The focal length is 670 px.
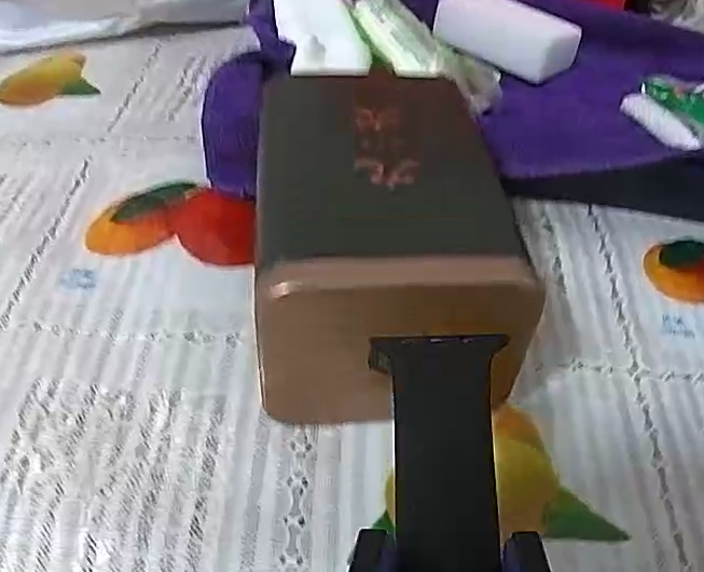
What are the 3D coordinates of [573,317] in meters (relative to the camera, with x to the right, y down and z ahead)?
(0.087, 0.012, 0.253)

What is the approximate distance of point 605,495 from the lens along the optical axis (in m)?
0.20

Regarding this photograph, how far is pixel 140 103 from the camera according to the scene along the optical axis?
349 mm

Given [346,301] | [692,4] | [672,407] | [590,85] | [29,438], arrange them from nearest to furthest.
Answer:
[346,301]
[29,438]
[672,407]
[590,85]
[692,4]

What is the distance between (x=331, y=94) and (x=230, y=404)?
116 mm

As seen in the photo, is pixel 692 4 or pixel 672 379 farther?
pixel 692 4

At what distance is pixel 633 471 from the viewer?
0.20 metres

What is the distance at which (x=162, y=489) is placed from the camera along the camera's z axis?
0.628ft

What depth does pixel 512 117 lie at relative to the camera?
34.7 cm

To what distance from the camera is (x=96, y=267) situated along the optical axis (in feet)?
0.85

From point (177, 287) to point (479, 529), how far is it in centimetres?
16.7

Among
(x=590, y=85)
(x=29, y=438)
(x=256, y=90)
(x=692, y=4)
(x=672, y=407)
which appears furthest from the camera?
(x=692, y=4)

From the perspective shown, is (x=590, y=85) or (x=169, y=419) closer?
(x=169, y=419)

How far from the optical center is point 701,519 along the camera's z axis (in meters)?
0.19

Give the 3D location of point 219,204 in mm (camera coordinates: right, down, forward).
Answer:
(-58, -36, 286)

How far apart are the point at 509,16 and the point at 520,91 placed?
0.05 meters

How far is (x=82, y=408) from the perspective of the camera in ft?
0.69

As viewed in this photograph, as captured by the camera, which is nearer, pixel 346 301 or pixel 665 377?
pixel 346 301

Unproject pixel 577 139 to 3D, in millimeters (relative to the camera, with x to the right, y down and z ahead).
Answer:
(99, -68, 283)

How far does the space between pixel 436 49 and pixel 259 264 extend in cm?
17.0

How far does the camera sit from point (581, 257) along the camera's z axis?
278 millimetres

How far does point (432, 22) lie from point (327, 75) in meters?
0.21

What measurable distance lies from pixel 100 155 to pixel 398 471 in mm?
250
